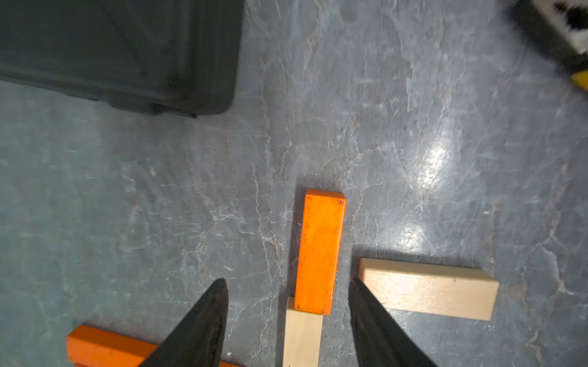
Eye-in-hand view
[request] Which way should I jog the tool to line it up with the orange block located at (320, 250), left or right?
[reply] right
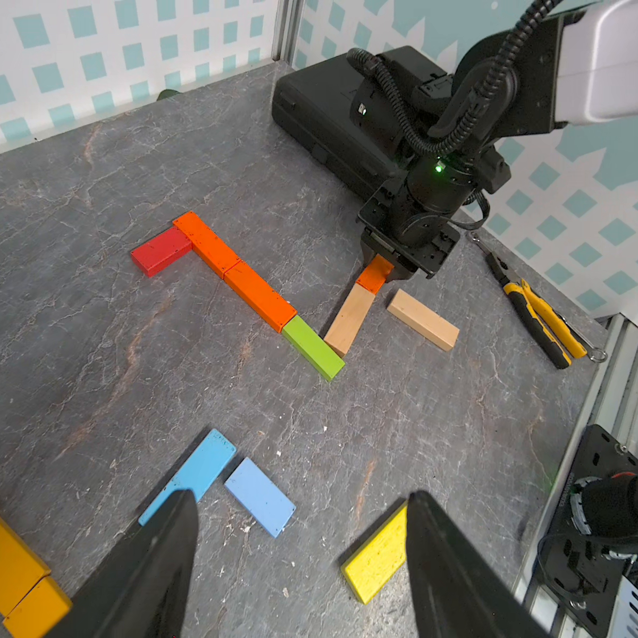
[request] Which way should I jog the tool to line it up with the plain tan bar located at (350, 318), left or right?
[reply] right
